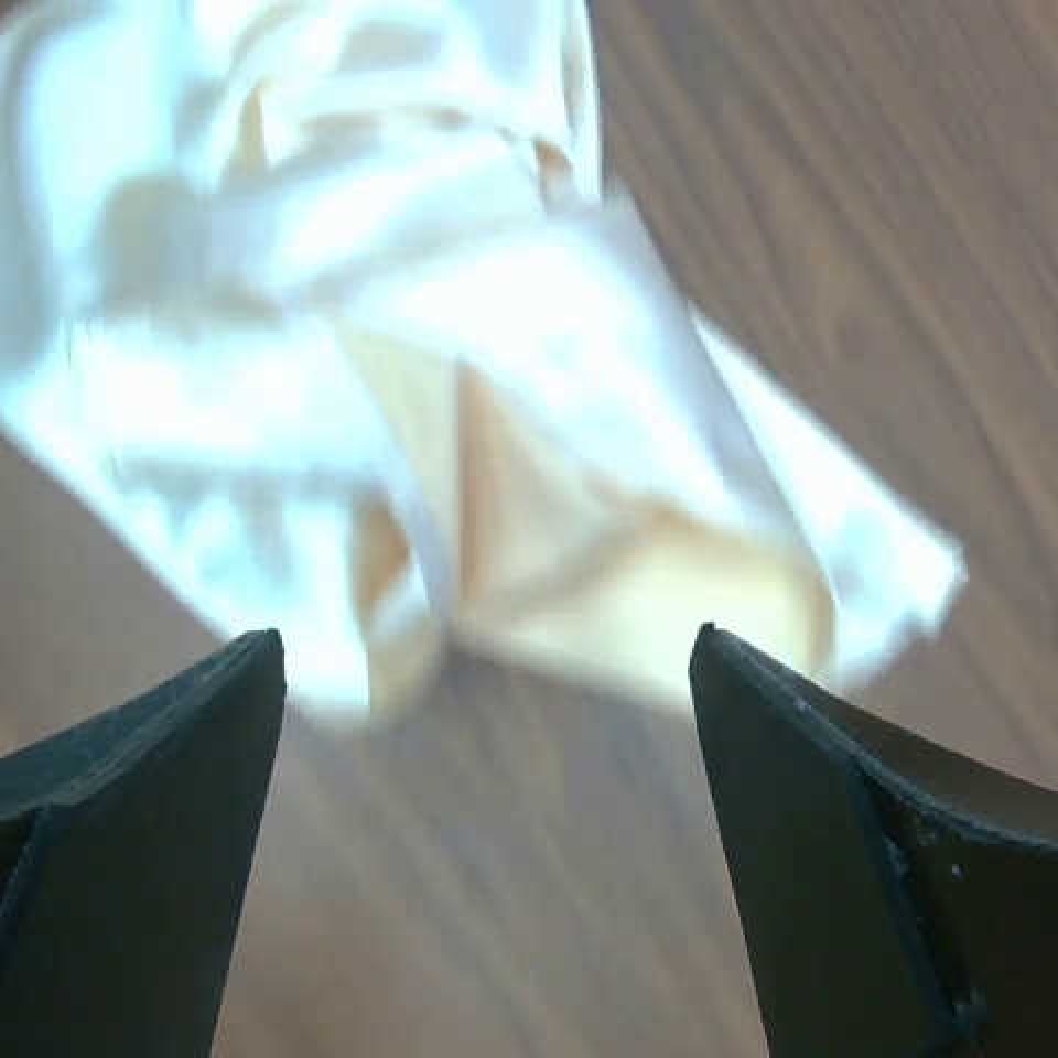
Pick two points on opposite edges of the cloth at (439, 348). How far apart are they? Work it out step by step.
Actual size ≈ 18.7 cm
Opposite edges: (161, 576), (625, 197)
Apparent size = √((625 - 161)² + (576 - 197)²) = 599 px
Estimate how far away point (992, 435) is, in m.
0.29
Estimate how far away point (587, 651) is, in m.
0.29
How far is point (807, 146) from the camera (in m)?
0.28
